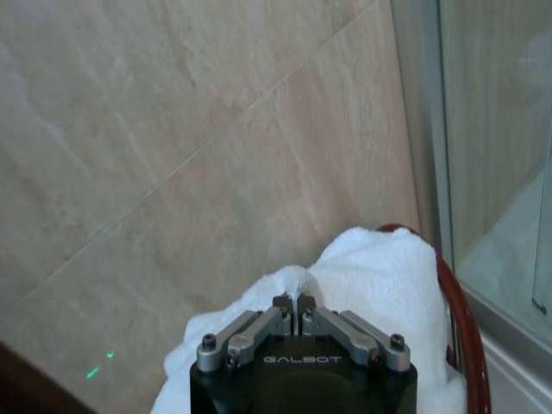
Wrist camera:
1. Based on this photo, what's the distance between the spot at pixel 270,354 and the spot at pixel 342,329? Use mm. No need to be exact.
~39 mm
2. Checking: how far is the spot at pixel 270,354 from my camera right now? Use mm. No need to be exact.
Close to 139 mm.
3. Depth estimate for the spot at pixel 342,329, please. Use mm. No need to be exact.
146 mm or so.
